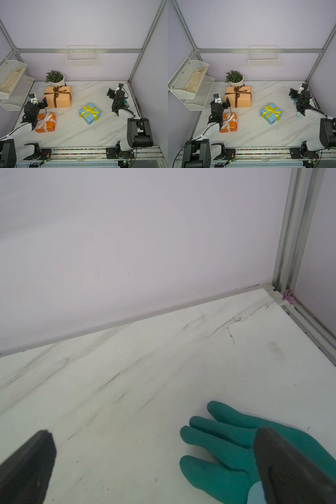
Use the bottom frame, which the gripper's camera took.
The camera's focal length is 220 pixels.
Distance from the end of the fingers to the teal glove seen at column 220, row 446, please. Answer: 16.9 cm
